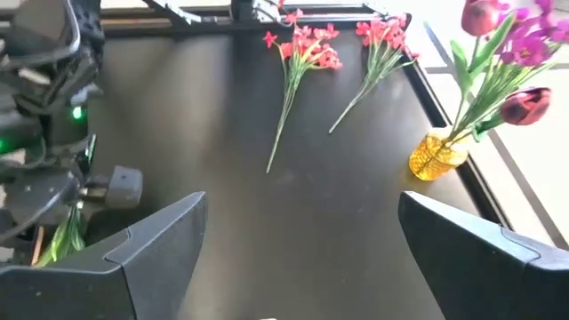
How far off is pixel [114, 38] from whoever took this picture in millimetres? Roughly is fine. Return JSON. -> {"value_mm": 624}
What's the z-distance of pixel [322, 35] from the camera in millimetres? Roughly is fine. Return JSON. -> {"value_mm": 681}
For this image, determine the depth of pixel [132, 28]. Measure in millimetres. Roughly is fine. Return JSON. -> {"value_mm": 626}
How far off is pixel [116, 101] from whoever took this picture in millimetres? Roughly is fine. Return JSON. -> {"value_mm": 546}
